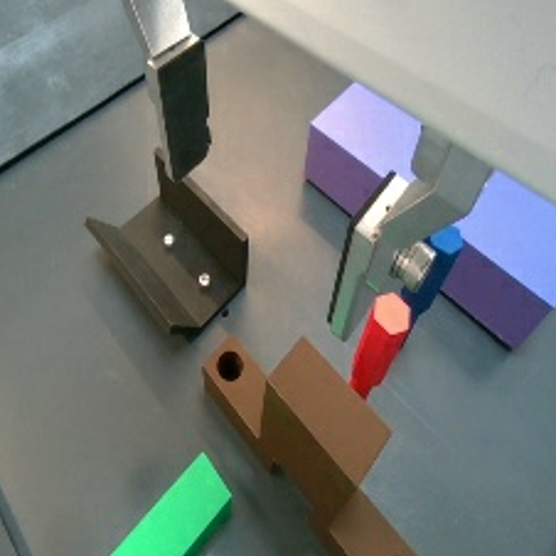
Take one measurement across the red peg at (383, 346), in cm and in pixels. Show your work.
Actual size ~ 2.1 cm
Edge pixels: (363, 339), (397, 352)
Apparent size = sqrt((397 - 363)**2 + (352 - 339)**2) = 36 px
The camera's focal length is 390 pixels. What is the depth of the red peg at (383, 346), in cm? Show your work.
Distance from the camera = focal length * actual size / apparent size = 390 * 2.1 / 36 = 22.8 cm
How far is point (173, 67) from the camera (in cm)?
14.3
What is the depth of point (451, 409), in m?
0.305
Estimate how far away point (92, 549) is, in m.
0.263
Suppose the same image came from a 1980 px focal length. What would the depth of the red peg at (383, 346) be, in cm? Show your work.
Distance from the camera = focal length * actual size / apparent size = 1980 * 2.1 / 36 = 115.5 cm
